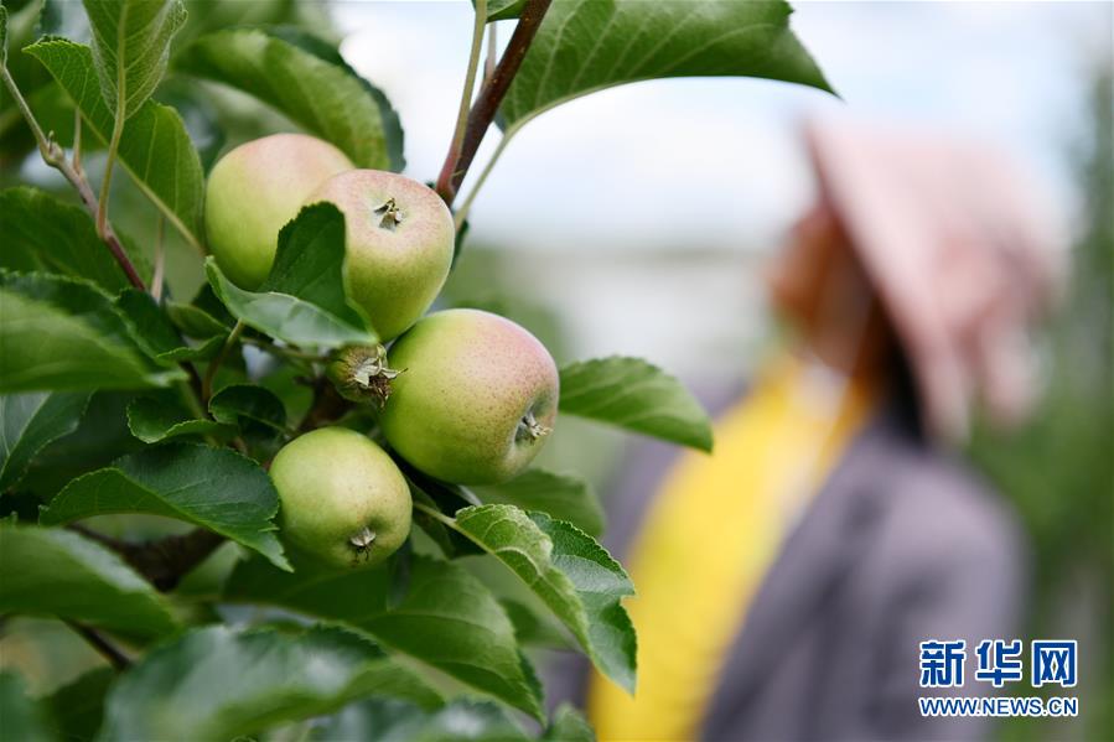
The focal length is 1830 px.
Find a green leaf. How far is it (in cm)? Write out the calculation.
Position in the image: (408, 622)
Endpoints: (237, 565), (519, 657)
Apparent span = √((519 − 237)² + (657 − 565)²) = 297 px
Actual span ≈ 8.2 cm
Depth = focal length × actual span ÷ apparent span = 1830 × 8.2 ÷ 297 = 50.5 cm
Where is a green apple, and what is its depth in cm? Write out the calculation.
Position in the image: (470, 397)
Endpoints: (455, 482), (485, 312)
Apparent span = √((485 − 455)² + (482 − 312)²) = 173 px
Actual span ≈ 4.4 cm
Depth = focal length × actual span ÷ apparent span = 1830 × 4.4 ÷ 173 = 46.5 cm
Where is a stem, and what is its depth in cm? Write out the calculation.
Position in the image: (481, 181)
Endpoints: (456, 229), (511, 130)
Apparent span = √((511 − 456)² + (229 − 130)²) = 113 px
Actual span ≈ 3.1 cm
Depth = focal length × actual span ÷ apparent span = 1830 × 3.1 ÷ 113 = 50.2 cm
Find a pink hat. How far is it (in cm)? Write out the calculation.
Position in the image: (946, 260)
Endpoints: (881, 129), (1020, 416)
Apparent span = √((1020 − 881)² + (416 − 129)²) = 319 px
Actual span ≈ 28.5 cm
Depth = focal length × actual span ÷ apparent span = 1830 × 28.5 ÷ 319 = 163.5 cm
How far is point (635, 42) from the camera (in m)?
0.506
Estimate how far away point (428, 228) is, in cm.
45.4
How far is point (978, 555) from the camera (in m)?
1.405
